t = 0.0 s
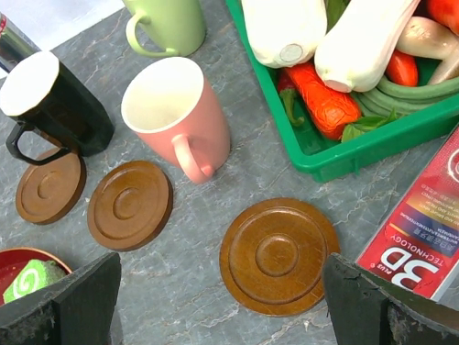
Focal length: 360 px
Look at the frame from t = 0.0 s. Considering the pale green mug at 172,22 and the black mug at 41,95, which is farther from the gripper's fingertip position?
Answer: The pale green mug.
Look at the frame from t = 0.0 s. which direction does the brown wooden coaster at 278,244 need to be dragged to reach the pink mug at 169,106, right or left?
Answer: Left.
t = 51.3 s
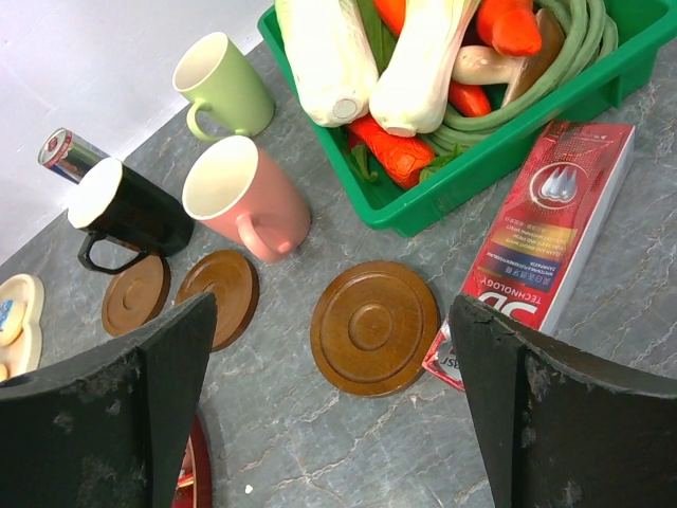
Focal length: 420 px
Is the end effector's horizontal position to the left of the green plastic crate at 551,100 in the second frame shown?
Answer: Yes.
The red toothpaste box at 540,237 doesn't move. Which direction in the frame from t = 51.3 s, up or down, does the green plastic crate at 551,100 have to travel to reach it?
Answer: Down.
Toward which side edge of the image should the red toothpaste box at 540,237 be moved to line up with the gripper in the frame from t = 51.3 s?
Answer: Left.
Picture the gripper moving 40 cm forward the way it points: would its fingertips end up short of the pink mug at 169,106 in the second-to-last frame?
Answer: No.
